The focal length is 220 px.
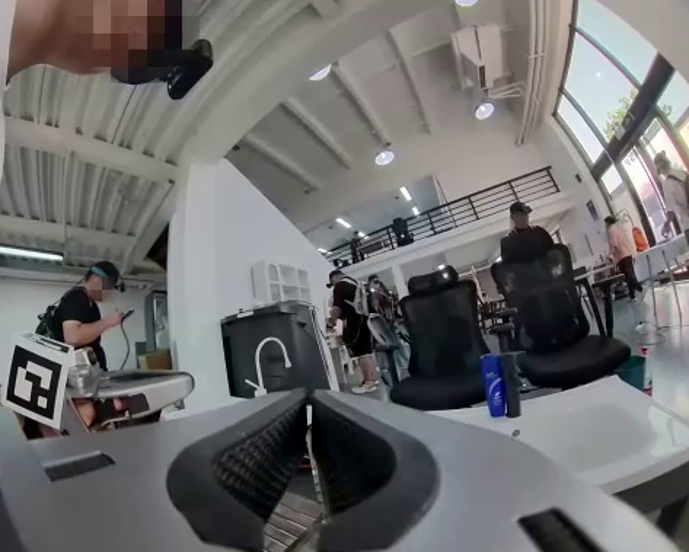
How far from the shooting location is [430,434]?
60 millimetres

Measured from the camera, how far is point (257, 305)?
2712 mm

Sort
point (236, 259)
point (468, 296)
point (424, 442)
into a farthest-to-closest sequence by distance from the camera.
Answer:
1. point (236, 259)
2. point (468, 296)
3. point (424, 442)

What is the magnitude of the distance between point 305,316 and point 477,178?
19.699 feet

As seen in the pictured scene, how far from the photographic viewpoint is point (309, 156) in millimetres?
5405

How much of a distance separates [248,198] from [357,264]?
3824 millimetres

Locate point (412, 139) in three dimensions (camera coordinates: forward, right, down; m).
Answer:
(5.652, 2.048, -3.888)

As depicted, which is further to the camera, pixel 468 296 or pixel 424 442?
pixel 468 296

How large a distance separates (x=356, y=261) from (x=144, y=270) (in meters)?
5.29

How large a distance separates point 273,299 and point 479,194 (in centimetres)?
563.2

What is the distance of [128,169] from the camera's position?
4.221 feet

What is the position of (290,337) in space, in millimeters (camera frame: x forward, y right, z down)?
(1296, -328, 382)

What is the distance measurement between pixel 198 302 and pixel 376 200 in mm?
5793

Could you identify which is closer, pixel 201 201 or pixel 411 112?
pixel 201 201

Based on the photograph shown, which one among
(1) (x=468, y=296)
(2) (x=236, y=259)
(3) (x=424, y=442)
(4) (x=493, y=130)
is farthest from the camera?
(4) (x=493, y=130)

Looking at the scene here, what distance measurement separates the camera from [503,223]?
4.75 meters

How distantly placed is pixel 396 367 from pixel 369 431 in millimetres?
1246

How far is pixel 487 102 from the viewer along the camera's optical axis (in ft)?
12.34

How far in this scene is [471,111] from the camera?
15.563 ft

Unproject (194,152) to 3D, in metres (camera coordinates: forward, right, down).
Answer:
(1.401, -1.205, -1.041)

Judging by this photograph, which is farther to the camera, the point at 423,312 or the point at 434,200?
the point at 434,200

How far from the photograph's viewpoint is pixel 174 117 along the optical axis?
1222mm

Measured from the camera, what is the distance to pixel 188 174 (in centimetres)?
135.6
